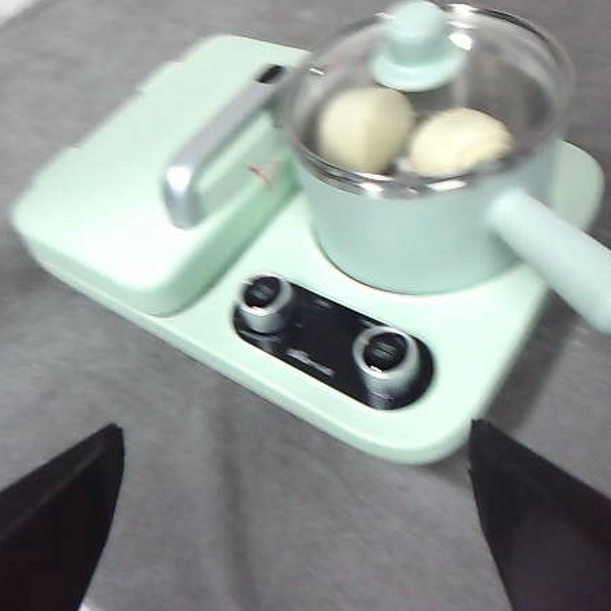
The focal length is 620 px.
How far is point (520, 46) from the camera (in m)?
0.36
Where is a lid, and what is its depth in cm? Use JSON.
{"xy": [387, 128], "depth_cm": 38.0}
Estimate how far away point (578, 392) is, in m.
0.38
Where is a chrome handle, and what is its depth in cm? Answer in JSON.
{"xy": [187, 211], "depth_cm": 39.3}
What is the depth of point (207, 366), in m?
0.44
